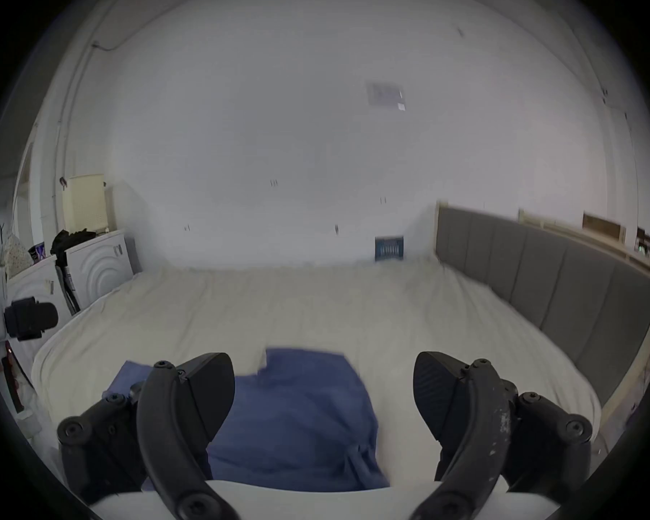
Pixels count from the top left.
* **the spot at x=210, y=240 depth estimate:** 117.5 cm.
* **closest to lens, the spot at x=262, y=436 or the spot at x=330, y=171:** The spot at x=262, y=436.
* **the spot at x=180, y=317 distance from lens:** 60.9 cm.
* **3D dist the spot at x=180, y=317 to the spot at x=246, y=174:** 83.4 cm.
